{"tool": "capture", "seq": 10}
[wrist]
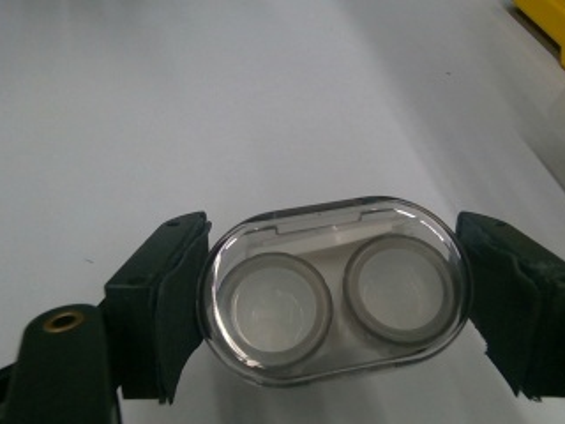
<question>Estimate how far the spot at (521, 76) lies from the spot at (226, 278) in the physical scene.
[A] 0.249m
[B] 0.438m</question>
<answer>A</answer>
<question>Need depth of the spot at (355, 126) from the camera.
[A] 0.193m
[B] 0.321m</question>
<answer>A</answer>
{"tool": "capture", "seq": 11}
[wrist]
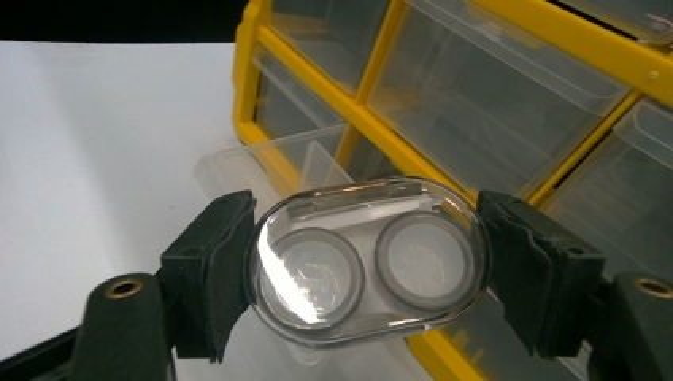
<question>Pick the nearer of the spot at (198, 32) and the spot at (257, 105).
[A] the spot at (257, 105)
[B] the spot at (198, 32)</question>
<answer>A</answer>
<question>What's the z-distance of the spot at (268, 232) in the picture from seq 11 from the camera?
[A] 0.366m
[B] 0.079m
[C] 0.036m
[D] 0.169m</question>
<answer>B</answer>
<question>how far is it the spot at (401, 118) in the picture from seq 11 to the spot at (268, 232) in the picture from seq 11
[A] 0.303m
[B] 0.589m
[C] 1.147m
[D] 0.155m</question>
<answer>D</answer>
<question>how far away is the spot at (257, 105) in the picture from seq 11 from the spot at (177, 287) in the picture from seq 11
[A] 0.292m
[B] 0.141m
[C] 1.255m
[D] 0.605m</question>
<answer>A</answer>
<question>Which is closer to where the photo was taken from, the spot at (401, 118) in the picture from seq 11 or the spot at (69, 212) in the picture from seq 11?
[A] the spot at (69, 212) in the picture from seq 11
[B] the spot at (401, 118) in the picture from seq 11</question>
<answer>B</answer>
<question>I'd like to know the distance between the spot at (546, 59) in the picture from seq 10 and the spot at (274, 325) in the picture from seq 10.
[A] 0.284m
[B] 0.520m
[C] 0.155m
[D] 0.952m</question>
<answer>A</answer>
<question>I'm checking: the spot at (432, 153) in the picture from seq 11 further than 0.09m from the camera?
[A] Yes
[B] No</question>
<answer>A</answer>
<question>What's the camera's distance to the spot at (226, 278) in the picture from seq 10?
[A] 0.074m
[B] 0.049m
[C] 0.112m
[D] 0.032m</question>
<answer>A</answer>
